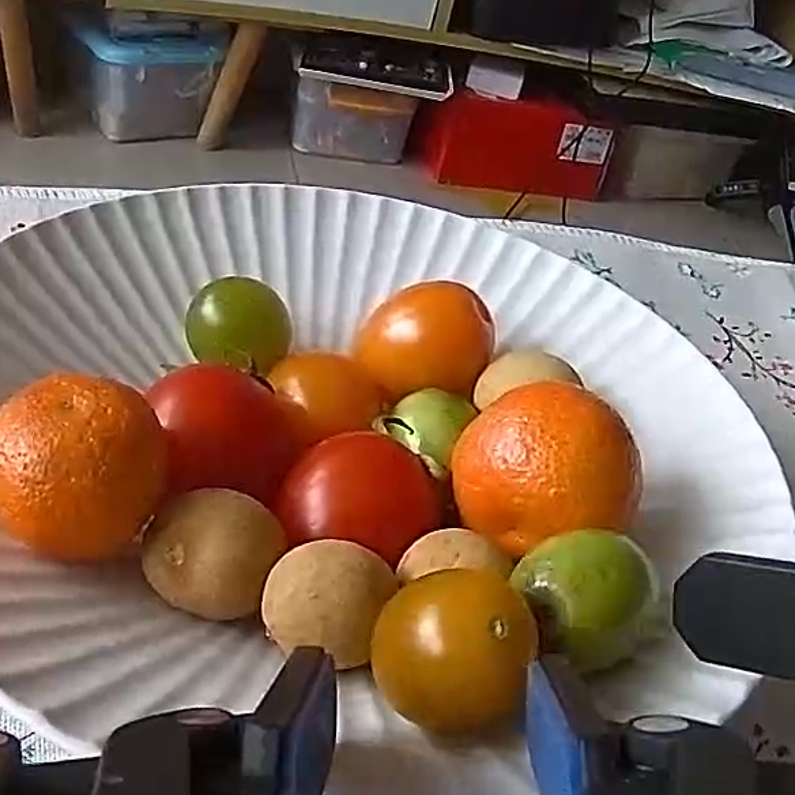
If this photo were printed on thin paper and held up to a light, would the orange tomato located at 433,339 look to the left or right of the green fruit located at 592,591 when seen from the front? Left.
If a box is put right beside the orange tomato located at 433,339 on its left-hand side in the picture, is it horizontally closer to the green fruit located at 592,591 than the orange tomato located at 433,339 is? No.
To push the white ribbed bowl located at 93,290 off the farther of the photo's left and right edges, which side of it do I poke, right or left? Left.
